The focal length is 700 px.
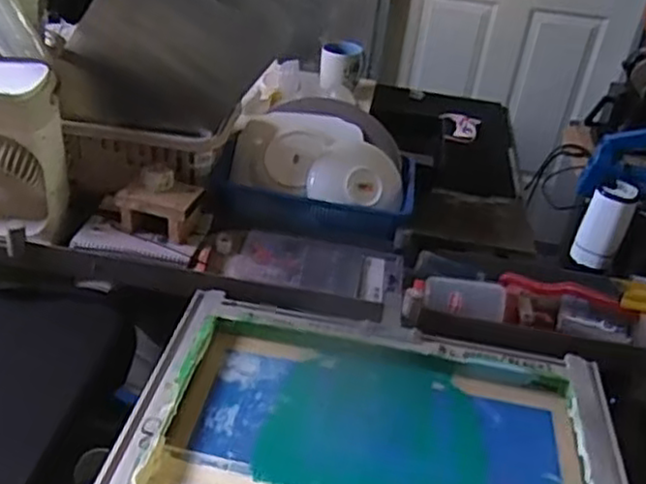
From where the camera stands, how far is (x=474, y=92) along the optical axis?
2618 millimetres

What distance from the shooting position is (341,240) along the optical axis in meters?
1.076

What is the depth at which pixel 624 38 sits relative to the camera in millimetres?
2404

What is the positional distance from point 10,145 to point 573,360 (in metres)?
0.850

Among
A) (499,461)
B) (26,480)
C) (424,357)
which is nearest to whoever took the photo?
(26,480)

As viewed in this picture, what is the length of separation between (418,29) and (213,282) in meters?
1.811

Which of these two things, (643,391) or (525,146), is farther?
(525,146)

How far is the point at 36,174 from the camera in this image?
1.040m

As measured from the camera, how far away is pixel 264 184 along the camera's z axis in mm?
1161

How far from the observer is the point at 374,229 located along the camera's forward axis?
42.80 inches

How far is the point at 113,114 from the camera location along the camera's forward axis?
1.158 m

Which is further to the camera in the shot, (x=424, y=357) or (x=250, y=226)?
(x=250, y=226)

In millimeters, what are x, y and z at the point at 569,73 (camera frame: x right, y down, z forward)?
(883, -607, 2523)

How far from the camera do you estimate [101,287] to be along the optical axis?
3.259ft

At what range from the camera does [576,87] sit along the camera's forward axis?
2532 millimetres

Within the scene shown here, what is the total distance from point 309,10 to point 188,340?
1.903m

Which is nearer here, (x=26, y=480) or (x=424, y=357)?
(x=26, y=480)

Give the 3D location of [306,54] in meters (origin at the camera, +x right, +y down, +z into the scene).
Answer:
(-0.062, -0.698, 2.612)

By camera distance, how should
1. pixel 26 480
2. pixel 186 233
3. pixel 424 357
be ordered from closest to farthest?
pixel 26 480 < pixel 424 357 < pixel 186 233

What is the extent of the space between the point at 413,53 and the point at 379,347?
6.136 ft

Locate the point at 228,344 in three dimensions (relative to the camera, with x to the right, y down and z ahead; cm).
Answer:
(-12.4, 13.4, 91.8)

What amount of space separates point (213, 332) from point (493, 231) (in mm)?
606

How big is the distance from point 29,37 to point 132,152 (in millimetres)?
219
